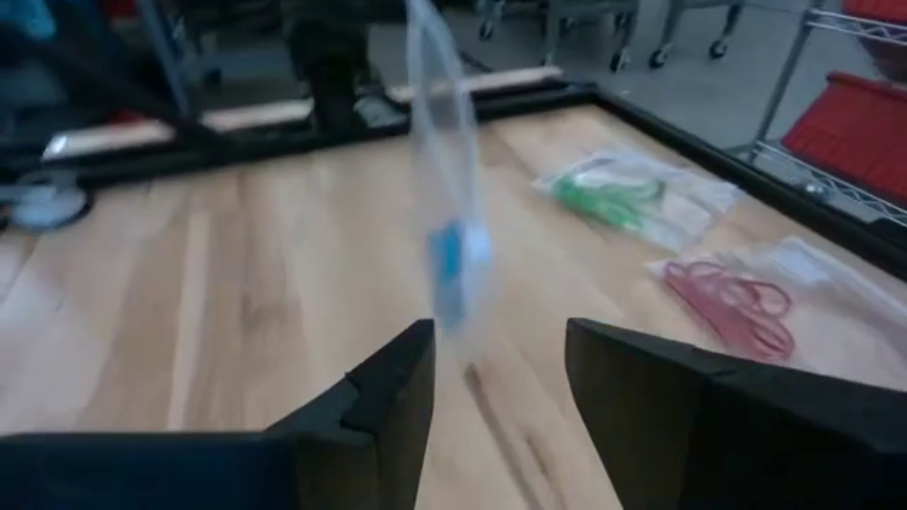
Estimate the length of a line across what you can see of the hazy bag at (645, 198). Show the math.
Real size: about 15.7 cm
Edges: (564, 171), (714, 221)
Apparent size = sqrt((714 - 564)^2 + (221 - 171)^2) = 158 px
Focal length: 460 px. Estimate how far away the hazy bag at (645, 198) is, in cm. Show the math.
Distance from the camera = focal length * real size / apparent size = 460 * 15.7 / 158 = 45.7 cm
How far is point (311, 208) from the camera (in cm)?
46.2
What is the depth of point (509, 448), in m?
0.259
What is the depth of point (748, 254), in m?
0.392
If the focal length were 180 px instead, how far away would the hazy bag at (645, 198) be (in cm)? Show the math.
Distance from the camera = focal length * real size / apparent size = 180 * 15.7 / 158 = 17.9 cm
